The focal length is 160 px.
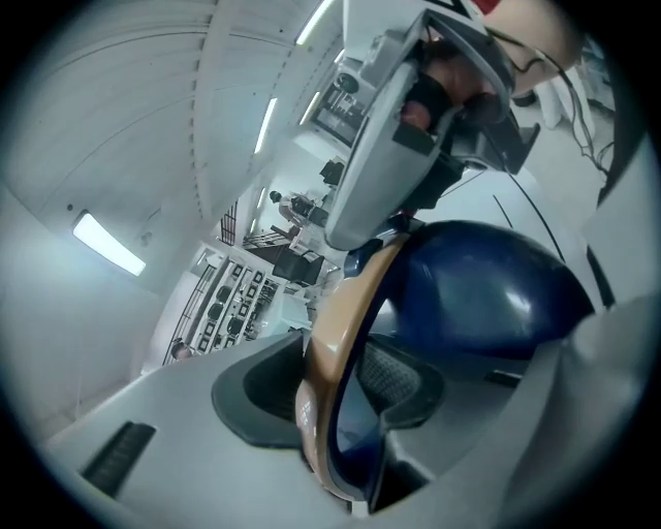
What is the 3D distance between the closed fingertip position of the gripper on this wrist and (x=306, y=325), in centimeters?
211.7

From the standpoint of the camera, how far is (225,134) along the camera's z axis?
1.91 metres

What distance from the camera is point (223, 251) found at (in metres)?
2.95

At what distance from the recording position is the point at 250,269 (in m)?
3.06

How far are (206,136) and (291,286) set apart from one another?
3.21 meters

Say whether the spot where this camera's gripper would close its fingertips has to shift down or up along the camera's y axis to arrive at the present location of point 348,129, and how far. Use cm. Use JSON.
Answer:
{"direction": "up", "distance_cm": 538.4}

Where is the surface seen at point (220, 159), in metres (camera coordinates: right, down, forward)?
(-1.982, -1.833, 2.239)

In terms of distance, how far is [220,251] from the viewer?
291.5 cm

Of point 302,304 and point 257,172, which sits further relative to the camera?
point 257,172

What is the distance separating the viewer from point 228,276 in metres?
2.65

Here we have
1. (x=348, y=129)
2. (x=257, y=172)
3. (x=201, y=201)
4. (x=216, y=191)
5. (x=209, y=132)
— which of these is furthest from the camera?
(x=348, y=129)

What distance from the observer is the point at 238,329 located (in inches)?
94.51

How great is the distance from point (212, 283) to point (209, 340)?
39.82 inches

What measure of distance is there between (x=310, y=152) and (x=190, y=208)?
3.71m

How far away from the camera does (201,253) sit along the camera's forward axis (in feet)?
22.74

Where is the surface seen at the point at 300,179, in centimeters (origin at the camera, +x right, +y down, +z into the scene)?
(-96.9, -273.5, 495.0)

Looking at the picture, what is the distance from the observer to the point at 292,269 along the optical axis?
2434mm

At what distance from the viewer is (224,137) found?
194.3 cm

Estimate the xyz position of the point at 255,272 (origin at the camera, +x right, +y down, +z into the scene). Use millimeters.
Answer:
(-1437, 259, 2912)

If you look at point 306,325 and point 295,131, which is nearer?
point 306,325

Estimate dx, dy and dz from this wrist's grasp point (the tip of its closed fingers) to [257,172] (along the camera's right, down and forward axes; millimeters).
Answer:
(-2085, -2618, 3901)

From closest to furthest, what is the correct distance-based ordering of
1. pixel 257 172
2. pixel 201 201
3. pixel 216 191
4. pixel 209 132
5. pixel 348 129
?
pixel 209 132 → pixel 201 201 → pixel 216 191 → pixel 257 172 → pixel 348 129

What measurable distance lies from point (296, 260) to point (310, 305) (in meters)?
0.96

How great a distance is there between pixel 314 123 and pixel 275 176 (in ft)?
9.54

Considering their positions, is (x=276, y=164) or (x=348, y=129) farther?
(x=348, y=129)

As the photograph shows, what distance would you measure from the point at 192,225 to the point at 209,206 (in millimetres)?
553
